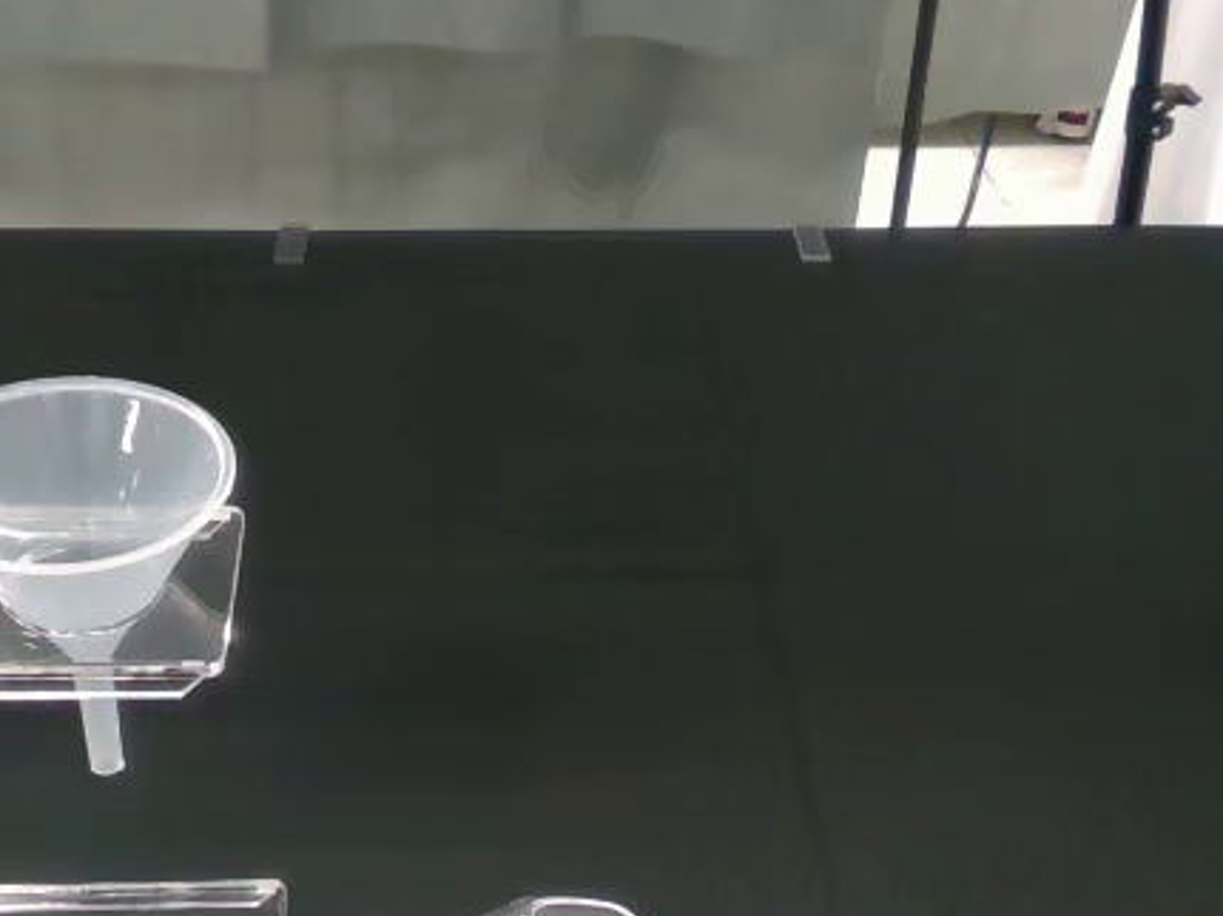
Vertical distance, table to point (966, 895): 0.0 centimetres
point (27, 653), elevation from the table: 18.0 centimetres
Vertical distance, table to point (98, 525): 19.3 centimetres
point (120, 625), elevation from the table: 18.3 centimetres
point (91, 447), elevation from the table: 20.9 centimetres
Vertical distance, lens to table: 49.3 centimetres
